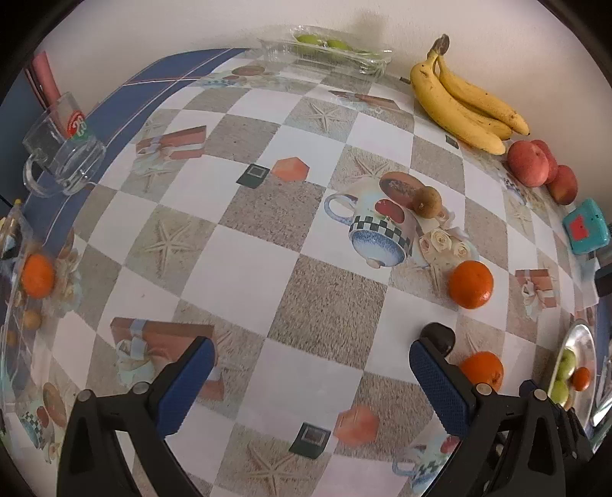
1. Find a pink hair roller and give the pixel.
I can't tell, because I don't see any pink hair roller.
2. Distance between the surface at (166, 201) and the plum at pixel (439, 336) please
Around 0.233m.
